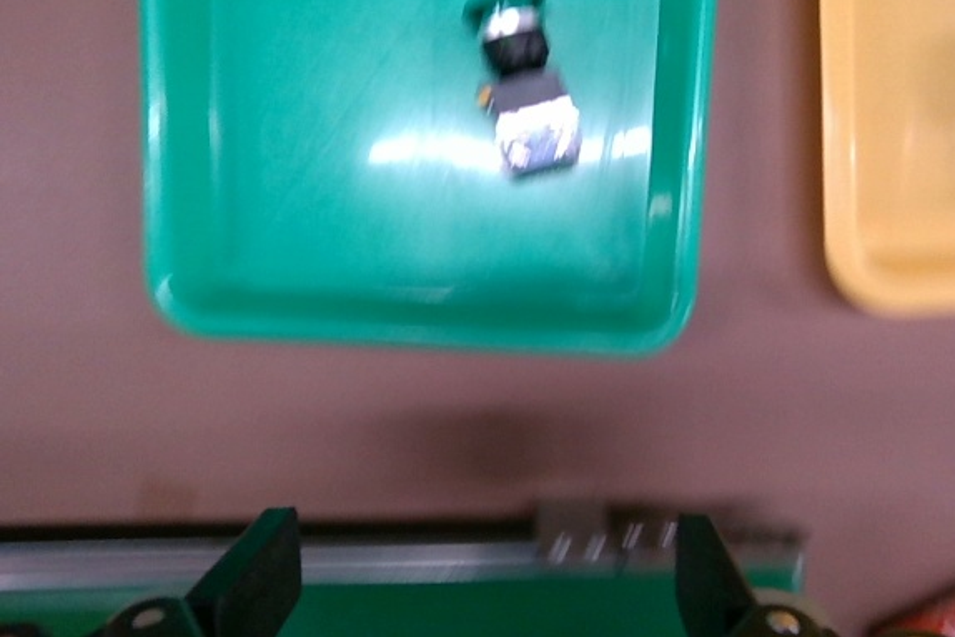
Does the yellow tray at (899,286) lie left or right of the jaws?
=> Right.
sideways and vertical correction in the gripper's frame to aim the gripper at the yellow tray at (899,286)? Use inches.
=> 7.1 in to the right / 1.9 in up.
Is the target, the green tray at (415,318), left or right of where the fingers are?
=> Left.
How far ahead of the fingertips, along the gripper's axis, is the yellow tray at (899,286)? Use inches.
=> About 5.4 in.
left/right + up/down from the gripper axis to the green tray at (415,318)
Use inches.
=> 1.8 in to the left / 1.3 in up.
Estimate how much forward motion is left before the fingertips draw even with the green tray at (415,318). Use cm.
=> About 14.5 cm.
